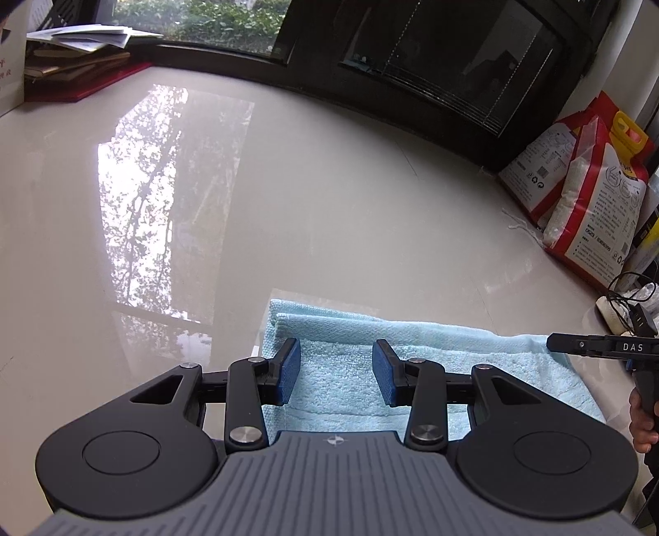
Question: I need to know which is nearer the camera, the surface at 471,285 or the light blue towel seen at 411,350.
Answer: light blue towel seen at 411,350

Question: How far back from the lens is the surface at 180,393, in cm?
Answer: 7.2

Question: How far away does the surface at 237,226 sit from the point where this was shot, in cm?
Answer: 23.5

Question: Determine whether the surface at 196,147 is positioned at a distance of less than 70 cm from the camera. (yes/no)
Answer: yes

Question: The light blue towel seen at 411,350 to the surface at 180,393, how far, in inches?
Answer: 5.5

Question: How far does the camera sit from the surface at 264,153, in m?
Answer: 0.338

